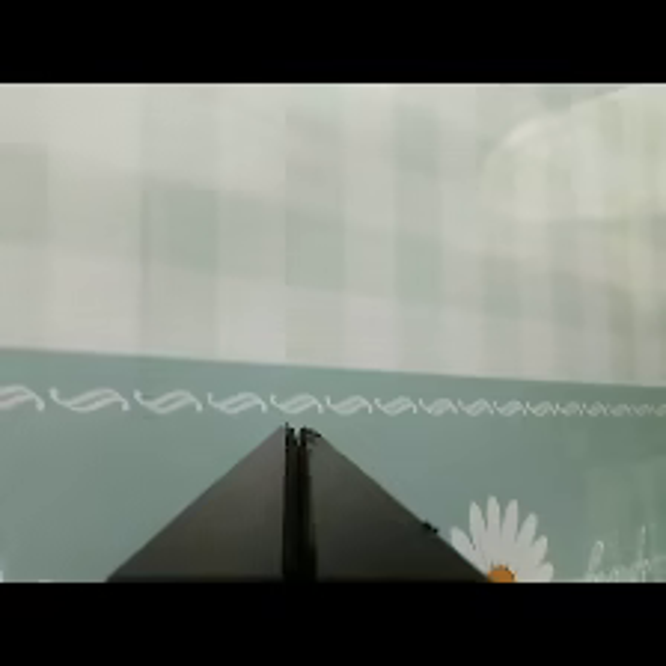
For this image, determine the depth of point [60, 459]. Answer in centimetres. Measured from the camera, point [60, 459] is 27.5 centimetres away.
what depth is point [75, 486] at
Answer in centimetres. From where the picture was taken, point [75, 486] is about 27.8 centimetres away.
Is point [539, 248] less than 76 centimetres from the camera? yes
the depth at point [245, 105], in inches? Measured from the camera, point [245, 105] is 13.6 inches away.
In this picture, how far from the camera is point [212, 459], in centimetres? From the viewpoint of this photo, point [212, 459] is 31.8 centimetres away.
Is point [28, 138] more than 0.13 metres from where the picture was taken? yes
